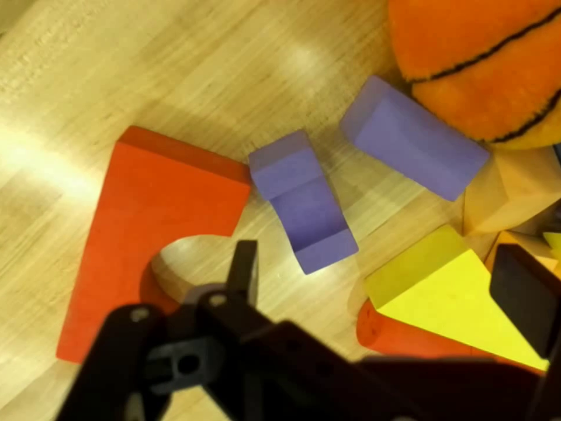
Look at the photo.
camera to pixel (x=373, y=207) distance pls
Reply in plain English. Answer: From where the picture was taken, pixel (x=373, y=207) is about 289 millimetres away.
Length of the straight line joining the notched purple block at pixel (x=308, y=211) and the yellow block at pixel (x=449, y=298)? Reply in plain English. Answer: The real-world distance between the notched purple block at pixel (x=308, y=211) and the yellow block at pixel (x=449, y=298) is approximately 113 millimetres.
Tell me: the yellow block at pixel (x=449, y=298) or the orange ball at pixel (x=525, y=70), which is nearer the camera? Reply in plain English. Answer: Of the yellow block at pixel (x=449, y=298) and the orange ball at pixel (x=525, y=70), nearest the camera position is the orange ball.
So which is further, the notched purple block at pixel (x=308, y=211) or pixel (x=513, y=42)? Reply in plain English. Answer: As for the notched purple block at pixel (x=308, y=211) and pixel (x=513, y=42), the farther away is the notched purple block at pixel (x=308, y=211).
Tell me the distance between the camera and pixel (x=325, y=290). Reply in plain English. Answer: The distance between the camera and pixel (x=325, y=290) comes out to 313 millimetres.
